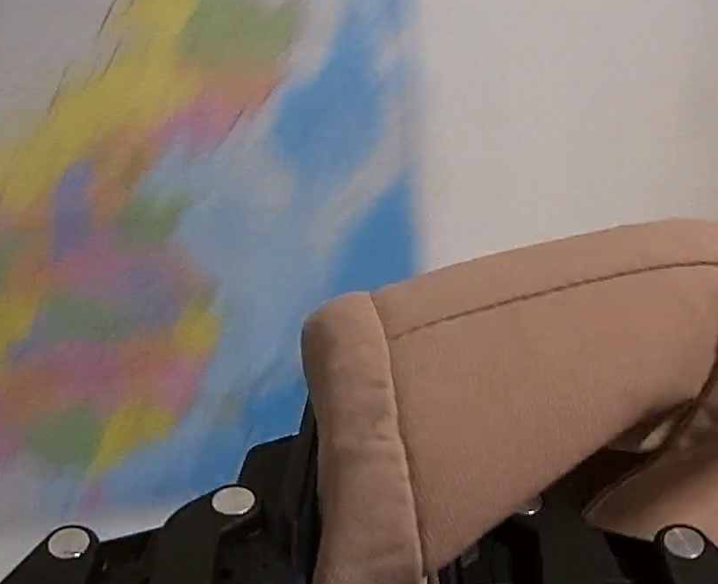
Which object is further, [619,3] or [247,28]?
[619,3]

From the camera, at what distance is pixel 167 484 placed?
52.5cm

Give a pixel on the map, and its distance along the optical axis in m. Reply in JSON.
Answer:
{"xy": [63, 231], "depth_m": 0.448}

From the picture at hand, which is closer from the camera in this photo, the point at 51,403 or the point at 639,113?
the point at 51,403

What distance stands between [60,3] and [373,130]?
359 mm

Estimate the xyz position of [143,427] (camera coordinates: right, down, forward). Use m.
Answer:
(-0.218, 0.139, 0.507)

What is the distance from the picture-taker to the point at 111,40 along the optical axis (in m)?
0.437

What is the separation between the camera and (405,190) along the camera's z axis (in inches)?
23.45

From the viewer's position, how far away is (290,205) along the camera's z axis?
0.541 m

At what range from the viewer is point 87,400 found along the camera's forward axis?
18.85 inches

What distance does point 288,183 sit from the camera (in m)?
0.536

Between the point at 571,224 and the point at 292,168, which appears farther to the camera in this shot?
the point at 571,224

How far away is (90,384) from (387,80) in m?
0.447

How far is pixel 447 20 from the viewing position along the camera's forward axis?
587mm

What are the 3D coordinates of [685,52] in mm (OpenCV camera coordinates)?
(621, -448, 814)

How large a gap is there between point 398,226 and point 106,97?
1.110ft

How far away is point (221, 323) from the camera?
1.735ft

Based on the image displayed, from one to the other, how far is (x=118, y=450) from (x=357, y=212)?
0.357 meters

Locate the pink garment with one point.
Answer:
[546,363]
